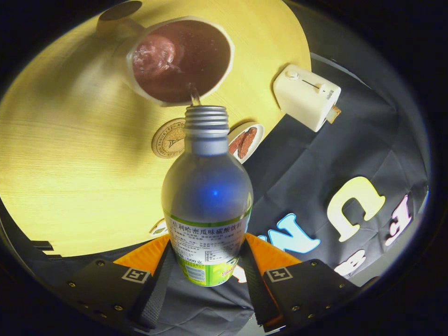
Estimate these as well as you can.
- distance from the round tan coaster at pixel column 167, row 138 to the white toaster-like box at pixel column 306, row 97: 14 in
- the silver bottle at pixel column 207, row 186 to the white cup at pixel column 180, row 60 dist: 6 in
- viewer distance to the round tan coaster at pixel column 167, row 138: 10 in
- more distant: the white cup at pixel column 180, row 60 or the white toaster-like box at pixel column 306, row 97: the white toaster-like box
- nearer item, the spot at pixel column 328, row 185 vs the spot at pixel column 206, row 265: the spot at pixel column 206, row 265
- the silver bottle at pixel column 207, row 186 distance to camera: 3 in
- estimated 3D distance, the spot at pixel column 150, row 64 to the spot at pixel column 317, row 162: 27 in
